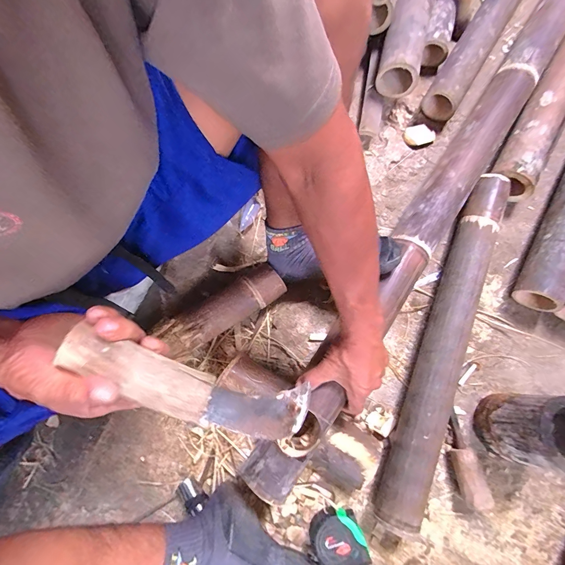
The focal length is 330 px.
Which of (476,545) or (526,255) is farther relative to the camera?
(526,255)

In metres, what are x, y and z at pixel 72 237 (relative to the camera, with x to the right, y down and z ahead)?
(-0.170, -0.036, 0.265)

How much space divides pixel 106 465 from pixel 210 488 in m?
0.180

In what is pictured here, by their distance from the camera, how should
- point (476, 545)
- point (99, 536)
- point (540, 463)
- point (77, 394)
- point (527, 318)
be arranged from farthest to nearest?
point (527, 318) > point (476, 545) > point (540, 463) > point (99, 536) > point (77, 394)

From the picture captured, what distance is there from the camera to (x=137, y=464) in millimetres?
551

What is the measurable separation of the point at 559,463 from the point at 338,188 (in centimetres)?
44.3

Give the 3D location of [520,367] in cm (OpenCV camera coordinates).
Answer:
(41.9, 14.9, 57.5)

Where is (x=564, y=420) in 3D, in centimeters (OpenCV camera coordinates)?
(36.8, 18.0, 42.7)

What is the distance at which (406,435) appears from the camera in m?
0.503

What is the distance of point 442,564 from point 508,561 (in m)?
0.101

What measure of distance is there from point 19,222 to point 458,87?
74.9 cm

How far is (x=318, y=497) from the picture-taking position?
1.752 feet

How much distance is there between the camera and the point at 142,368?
0.267 m

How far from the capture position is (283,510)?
21.00 inches

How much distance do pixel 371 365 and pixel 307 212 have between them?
228 millimetres

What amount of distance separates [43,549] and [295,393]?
31.8 centimetres

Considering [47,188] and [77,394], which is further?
[77,394]

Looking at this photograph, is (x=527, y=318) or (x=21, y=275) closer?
(x=21, y=275)

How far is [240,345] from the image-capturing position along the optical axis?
607 millimetres

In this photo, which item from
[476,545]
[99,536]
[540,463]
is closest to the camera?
[99,536]

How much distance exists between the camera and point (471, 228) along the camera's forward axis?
1.904 feet

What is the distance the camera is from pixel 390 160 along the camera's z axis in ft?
2.255

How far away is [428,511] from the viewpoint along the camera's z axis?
0.527m
